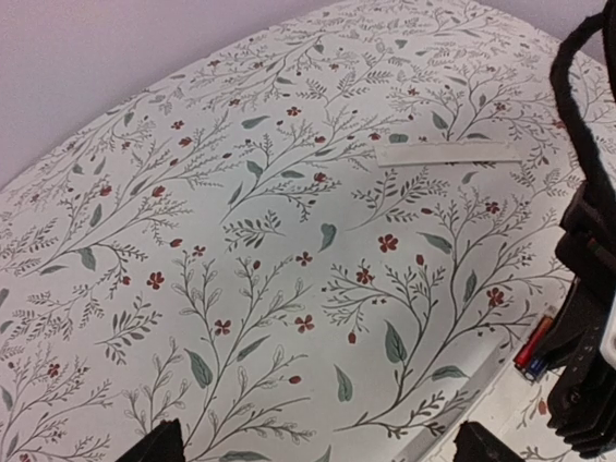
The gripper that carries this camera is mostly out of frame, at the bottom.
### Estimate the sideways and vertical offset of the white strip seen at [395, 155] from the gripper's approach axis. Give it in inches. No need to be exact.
right by 3 inches, up by 1 inch

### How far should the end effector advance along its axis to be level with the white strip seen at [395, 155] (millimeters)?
roughly 290 millimeters

